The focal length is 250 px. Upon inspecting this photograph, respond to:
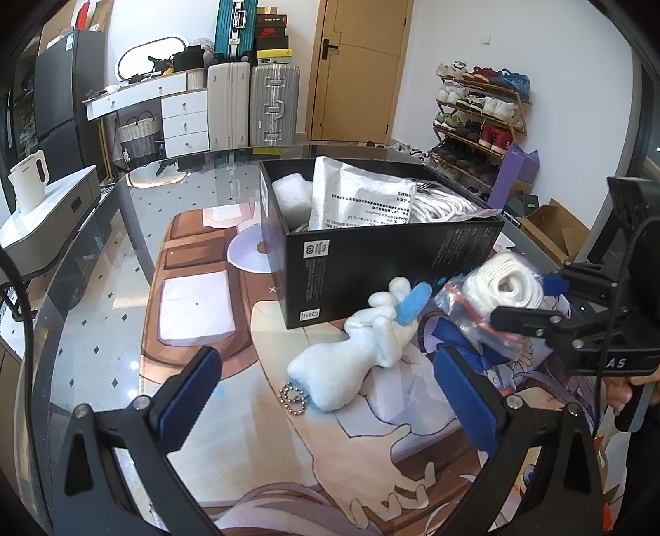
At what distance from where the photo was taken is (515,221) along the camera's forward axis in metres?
1.085

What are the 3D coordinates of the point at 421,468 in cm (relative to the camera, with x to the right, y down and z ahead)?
(5.1, 10.6, 10.2)

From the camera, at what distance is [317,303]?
15.4 centimetres

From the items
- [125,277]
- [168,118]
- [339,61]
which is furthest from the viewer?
[339,61]

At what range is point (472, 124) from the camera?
1316mm

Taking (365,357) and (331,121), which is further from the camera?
(331,121)

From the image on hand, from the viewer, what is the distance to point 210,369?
92mm

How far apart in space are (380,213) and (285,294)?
0.091 metres

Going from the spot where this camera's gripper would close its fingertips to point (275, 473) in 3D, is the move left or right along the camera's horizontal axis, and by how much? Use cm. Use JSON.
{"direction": "left", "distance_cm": 2.6}

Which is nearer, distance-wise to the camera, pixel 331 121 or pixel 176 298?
pixel 176 298

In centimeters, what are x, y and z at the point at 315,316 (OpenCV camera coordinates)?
(-0.9, 2.8, 16.3)

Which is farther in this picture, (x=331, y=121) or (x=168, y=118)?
(x=331, y=121)

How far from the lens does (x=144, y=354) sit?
0.130m

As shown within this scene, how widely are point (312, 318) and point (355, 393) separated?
57mm

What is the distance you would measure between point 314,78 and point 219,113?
0.985 metres

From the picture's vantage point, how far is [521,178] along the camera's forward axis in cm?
106.0

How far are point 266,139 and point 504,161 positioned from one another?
1.602m

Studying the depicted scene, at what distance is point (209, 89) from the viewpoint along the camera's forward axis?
123.8cm

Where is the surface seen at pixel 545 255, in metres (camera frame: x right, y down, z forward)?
(0.367, -0.033, 0.313)

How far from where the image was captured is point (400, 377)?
0.146 m

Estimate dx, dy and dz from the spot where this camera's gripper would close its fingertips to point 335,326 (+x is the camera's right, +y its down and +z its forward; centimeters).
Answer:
(0.4, 0.1, 4.1)

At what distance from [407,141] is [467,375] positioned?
2651 millimetres

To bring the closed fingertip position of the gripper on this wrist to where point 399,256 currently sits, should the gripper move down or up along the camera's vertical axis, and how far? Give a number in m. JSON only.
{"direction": "up", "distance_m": 0.046}

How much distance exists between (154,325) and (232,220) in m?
0.145

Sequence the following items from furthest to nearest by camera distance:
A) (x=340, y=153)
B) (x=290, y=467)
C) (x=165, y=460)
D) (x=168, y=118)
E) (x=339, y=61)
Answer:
(x=339, y=61), (x=168, y=118), (x=340, y=153), (x=290, y=467), (x=165, y=460)

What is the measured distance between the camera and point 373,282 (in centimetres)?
15.9

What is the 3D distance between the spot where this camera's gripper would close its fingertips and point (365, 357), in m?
0.023
